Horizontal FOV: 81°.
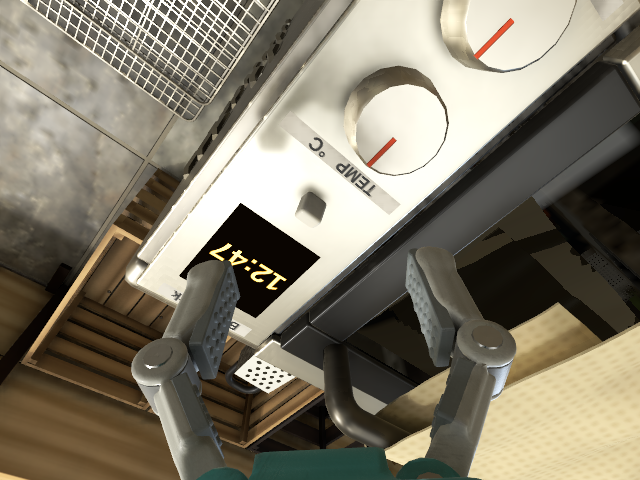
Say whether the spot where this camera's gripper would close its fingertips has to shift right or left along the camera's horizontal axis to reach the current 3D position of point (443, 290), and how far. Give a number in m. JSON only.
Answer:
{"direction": "right", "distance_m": 0.033}

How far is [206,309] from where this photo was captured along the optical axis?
10.2 cm

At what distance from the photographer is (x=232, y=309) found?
0.12 meters

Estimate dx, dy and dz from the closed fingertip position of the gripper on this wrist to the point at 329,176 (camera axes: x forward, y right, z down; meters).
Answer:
(0.057, 0.004, -0.044)

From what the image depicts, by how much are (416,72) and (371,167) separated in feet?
0.13

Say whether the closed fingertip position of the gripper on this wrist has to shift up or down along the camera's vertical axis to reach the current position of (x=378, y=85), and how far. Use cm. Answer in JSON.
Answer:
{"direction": "up", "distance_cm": 7.1}

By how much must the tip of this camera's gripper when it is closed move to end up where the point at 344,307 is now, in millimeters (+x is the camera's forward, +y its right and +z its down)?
(93, 14, 25)

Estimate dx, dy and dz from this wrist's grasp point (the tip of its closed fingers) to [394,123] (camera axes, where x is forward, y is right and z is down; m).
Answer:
(0.024, 0.028, -0.058)

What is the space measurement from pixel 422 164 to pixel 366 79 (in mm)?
41

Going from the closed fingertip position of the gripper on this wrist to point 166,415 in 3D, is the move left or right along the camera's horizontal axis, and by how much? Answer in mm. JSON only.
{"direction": "left", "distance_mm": 33}

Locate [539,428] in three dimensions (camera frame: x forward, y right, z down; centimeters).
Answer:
(19.5, 11.4, 9.8)

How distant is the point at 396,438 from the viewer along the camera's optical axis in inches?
8.15

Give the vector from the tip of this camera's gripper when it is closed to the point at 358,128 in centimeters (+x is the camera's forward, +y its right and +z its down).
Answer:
(2.5, 1.5, -5.6)

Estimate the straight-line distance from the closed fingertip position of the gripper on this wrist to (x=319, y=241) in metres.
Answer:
0.08

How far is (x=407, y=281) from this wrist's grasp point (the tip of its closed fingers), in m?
0.03

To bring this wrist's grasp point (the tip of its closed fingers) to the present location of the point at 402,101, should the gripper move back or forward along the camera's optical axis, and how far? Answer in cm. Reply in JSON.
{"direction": "forward", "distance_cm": 2.0}

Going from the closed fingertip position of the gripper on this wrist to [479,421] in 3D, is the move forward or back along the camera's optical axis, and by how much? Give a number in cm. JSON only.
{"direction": "back", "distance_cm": 4.4}

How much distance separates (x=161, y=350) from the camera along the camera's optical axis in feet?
0.29

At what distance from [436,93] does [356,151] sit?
3.6cm

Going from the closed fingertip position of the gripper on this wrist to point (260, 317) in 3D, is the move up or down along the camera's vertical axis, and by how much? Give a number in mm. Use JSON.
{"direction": "down", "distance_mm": 33}
